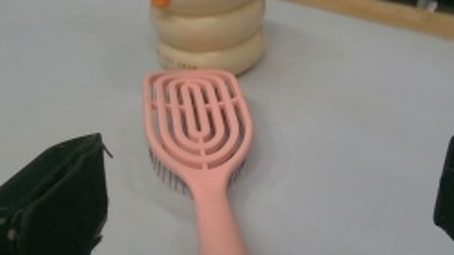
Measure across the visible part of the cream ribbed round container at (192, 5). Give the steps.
True size: about 9.4 cm
Opposite edges: (152, 5), (265, 5)
Apparent size = 265 - 152 = 113 px
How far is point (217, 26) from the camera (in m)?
0.32
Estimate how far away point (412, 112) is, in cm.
31.1
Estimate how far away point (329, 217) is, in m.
0.24
